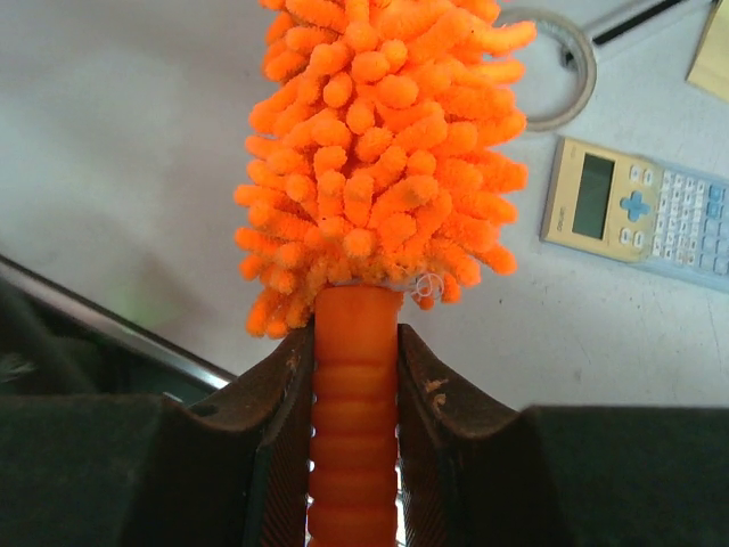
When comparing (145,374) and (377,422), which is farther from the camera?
(145,374)

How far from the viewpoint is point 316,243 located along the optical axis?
12.1 centimetres

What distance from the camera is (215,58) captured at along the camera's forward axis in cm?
31.3

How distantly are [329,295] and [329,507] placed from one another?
52 millimetres

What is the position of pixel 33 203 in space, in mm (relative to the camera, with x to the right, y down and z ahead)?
(-214, -49, 290)

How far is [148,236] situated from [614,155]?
1.069 ft

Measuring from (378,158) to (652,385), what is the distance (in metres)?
0.300

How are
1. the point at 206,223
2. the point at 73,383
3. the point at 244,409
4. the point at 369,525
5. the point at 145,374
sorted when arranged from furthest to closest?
the point at 206,223, the point at 145,374, the point at 73,383, the point at 369,525, the point at 244,409

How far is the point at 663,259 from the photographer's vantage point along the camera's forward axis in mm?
311

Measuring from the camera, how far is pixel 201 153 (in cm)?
30.4

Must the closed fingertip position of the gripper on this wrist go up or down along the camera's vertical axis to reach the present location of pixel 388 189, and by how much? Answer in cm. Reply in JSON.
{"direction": "up", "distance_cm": 4.0}

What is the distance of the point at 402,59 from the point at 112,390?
0.796 ft

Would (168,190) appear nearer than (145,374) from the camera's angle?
No

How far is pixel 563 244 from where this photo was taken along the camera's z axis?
1.022 feet

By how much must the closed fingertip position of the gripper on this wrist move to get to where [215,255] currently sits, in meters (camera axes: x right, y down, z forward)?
(-0.095, -0.032, 0.147)

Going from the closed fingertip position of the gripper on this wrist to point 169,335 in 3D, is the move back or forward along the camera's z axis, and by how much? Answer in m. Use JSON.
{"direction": "forward", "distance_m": 0.138}

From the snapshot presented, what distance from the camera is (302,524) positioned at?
0.101 meters

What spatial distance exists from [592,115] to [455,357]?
8.29 inches

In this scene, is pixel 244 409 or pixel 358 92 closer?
pixel 244 409

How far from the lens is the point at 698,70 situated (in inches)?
13.66

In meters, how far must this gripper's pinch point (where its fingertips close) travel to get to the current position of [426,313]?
0.161

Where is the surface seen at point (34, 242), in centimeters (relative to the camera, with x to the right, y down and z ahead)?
(-21.1, -2.3, 28.7)

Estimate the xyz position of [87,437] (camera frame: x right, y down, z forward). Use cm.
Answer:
(-2.0, 1.1, 3.2)

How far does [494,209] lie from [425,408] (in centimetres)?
5.9

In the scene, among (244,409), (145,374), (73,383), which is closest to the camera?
(244,409)

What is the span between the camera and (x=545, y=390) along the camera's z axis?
306 millimetres

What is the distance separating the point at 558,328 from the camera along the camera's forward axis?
31.3cm
